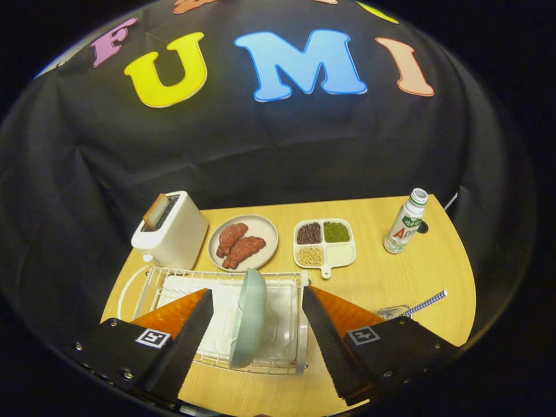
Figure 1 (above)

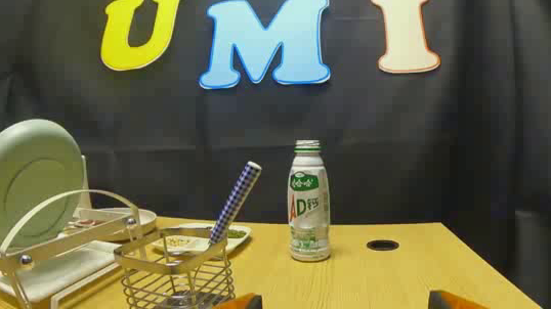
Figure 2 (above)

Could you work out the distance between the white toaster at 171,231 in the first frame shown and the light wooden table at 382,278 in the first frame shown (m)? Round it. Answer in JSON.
{"answer_m": 0.52}
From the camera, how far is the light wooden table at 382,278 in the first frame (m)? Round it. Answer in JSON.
{"answer_m": 0.37}
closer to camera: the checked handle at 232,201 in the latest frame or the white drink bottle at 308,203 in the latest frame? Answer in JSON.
{"answer": "checked handle"}
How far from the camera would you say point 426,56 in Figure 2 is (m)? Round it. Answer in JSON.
{"answer_m": 0.79}
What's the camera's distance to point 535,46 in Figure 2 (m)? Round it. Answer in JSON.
{"answer_m": 0.63}
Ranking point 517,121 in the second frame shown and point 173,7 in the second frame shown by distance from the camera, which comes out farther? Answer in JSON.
{"answer": "point 173,7 in the second frame shown"}
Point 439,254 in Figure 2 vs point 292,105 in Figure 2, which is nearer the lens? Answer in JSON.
{"answer": "point 439,254 in Figure 2"}
